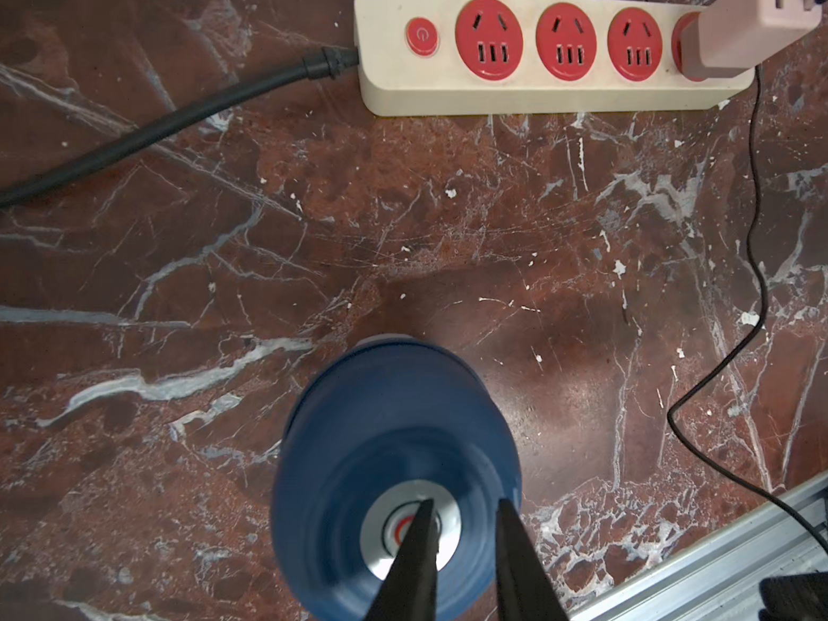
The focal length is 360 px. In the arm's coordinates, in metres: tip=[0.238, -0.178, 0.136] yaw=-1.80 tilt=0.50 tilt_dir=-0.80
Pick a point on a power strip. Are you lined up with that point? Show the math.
Power strip: pixel (451, 59)
Spot straight below the gripper: (454, 495)
Error right in the picture: about 0.022 m
Error up in the picture: about 0.166 m
Picture right, in the arm's axes = (cos(yaw), sin(yaw)) = (cos(-1.80), sin(-1.80)) = (-0.227, -0.974)
Picture up, in the arm's axes = (-sin(yaw), cos(yaw)) = (0.974, -0.227)
Move = error right * picture right + error up * picture up = 0.022 * (-0.227, -0.974) + 0.166 * (0.974, -0.227) = (0.157, -0.059) m
Goal = tip + move = (0.238, -0.178) + (0.157, -0.059) = (0.395, -0.237) m
Distance to move = sqrt(0.157^2 + (-0.059)^2) = 0.168 m
Lined up (within 0.02 m)? 0.168 >= 0.02, so no
